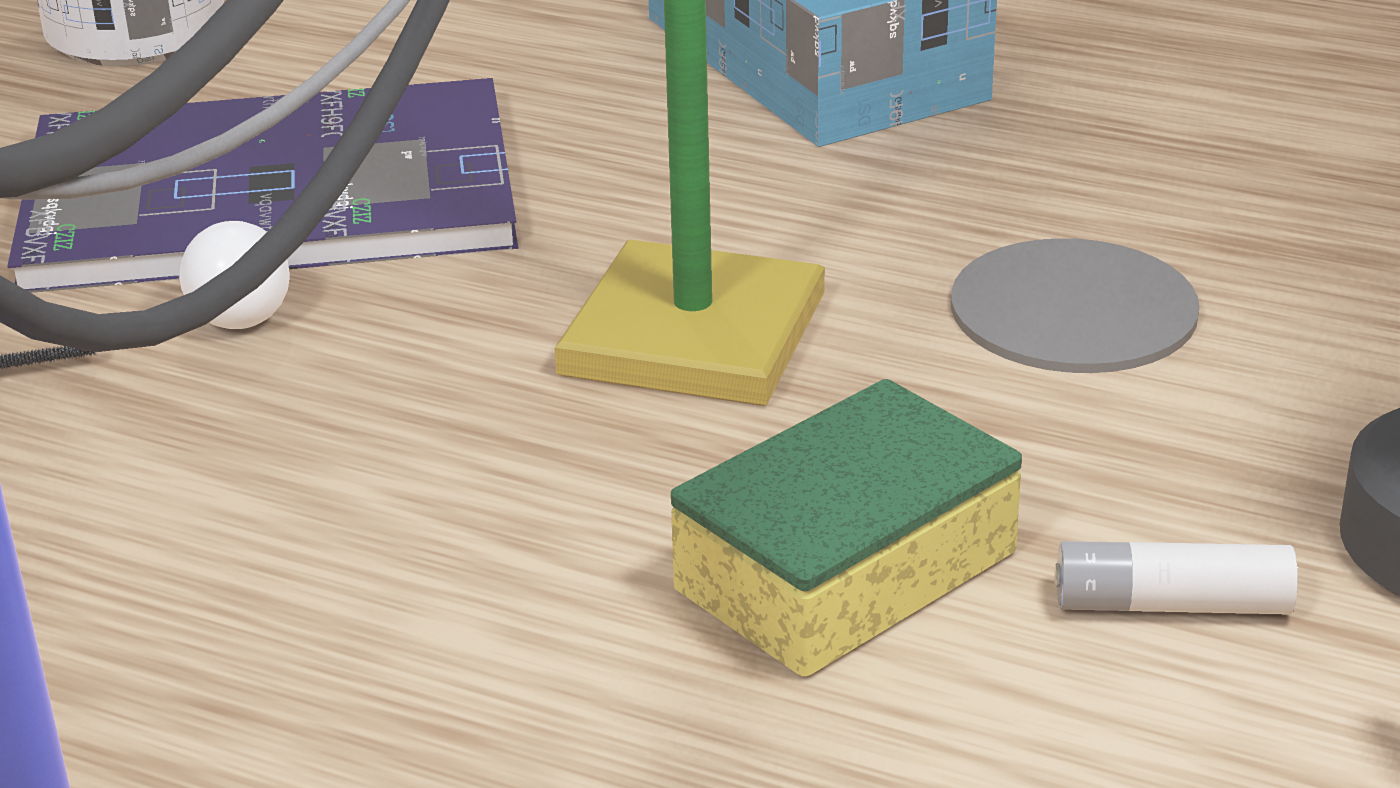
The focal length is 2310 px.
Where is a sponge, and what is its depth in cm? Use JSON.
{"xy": [844, 524], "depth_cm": 68.2}
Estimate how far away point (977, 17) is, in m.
0.98
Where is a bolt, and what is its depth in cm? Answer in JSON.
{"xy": [41, 356], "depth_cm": 83.0}
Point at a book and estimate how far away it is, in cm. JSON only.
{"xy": [379, 216], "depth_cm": 90.4}
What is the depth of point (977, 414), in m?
0.80
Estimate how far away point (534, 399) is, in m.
0.81
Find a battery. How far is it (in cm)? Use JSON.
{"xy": [1176, 577], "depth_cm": 69.3}
